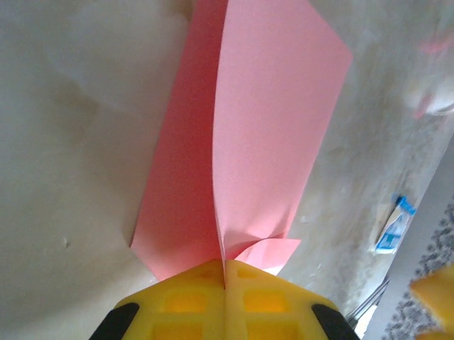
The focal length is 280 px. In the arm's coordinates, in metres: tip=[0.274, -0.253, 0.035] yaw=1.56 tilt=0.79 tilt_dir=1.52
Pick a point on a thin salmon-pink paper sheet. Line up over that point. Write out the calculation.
Thin salmon-pink paper sheet: pixel (264, 66)
Where the gripper would land: (189, 246)
Offset right in the picture ≈ 0.037 m
Offset up in the picture ≈ 0.061 m
Picture right, in the arm's axes = (cos(yaw), sin(yaw)) = (cos(1.56), sin(1.56)) = (0.011, 1.000)
Picture up, in the arm's axes = (-sin(yaw), cos(yaw)) = (-1.000, 0.011)
Move = offset right · picture right + offset up · picture up = 0.037 · (0.011, 1.000) + 0.061 · (-1.000, 0.011) = (-0.061, 0.038) m
Target = tip + move = (0.274, -0.253) + (-0.061, 0.038) = (0.213, -0.215) m
Distance to move = √((-0.061)² + 0.038²) = 0.072 m
Lined up before the move (within 0.02 m)? 0.072 ≥ 0.02, so no
